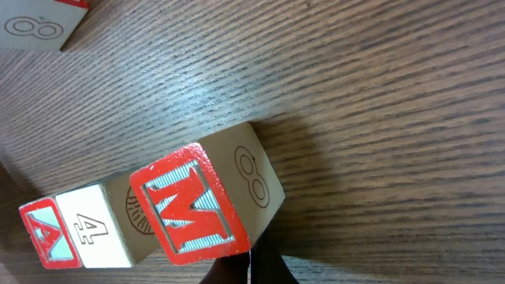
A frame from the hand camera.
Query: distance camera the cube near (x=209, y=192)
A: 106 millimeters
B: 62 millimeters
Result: B
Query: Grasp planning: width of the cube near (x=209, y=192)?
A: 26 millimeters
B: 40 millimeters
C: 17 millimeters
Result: B
